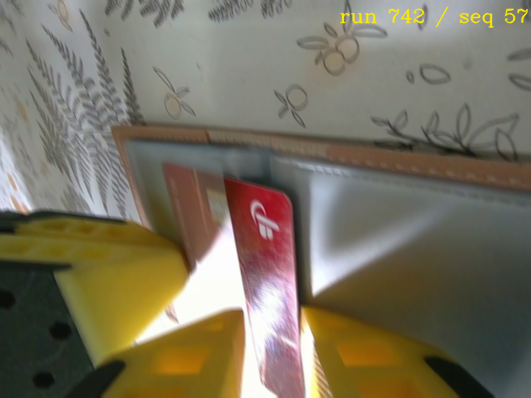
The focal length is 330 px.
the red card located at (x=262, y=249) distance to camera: 9.3 centimetres.
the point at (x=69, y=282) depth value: 9.2 centimetres.
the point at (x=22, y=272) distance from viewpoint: 9.1 centimetres.
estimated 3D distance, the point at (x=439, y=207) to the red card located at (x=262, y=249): 4.8 centimetres.
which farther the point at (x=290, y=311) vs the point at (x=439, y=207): The point at (x=290, y=311).
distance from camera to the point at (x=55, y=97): 17.8 centimetres.
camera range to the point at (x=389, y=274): 7.3 centimetres.
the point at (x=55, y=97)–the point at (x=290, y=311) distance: 17.2 centimetres.
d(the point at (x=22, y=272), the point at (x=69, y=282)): 1.3 centimetres.
